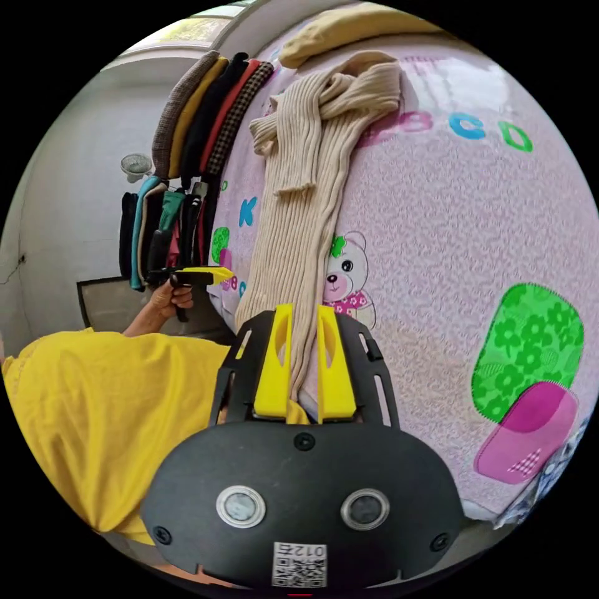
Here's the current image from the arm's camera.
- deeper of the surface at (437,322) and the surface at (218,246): the surface at (218,246)
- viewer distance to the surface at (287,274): 25 cm
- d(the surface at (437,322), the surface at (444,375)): 5 cm
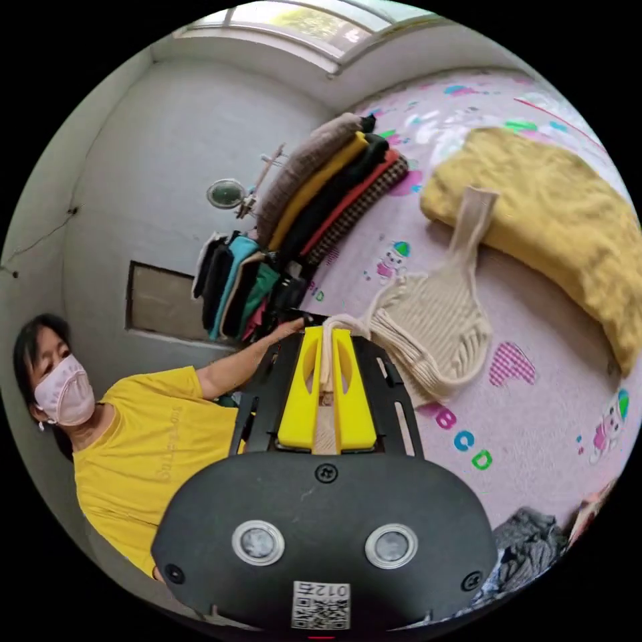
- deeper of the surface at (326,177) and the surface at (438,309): the surface at (326,177)
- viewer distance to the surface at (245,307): 78 cm
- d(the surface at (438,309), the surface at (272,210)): 62 cm
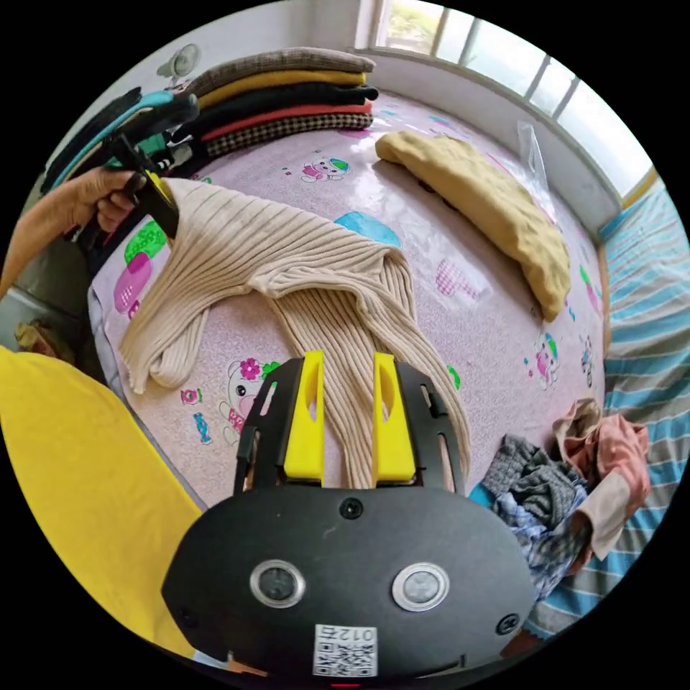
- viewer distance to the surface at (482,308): 32 cm
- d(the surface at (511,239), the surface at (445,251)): 16 cm
